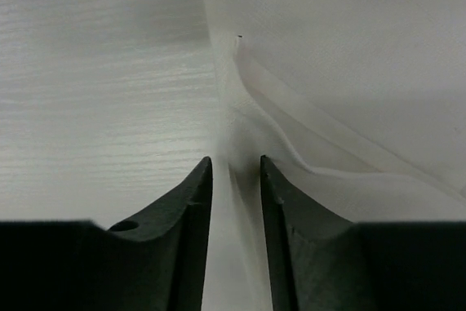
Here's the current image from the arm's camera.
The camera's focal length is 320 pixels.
Input: How deep is the plain white soft cloth napkin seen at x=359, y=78 relative to the fingertips, in the gripper's pointing direction, in inches? Format: JSON
Output: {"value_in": 1.2}
Input: Is the pointing axis of your fingers within 1 inch of the plain white soft cloth napkin? Format: JSON
Output: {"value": false}
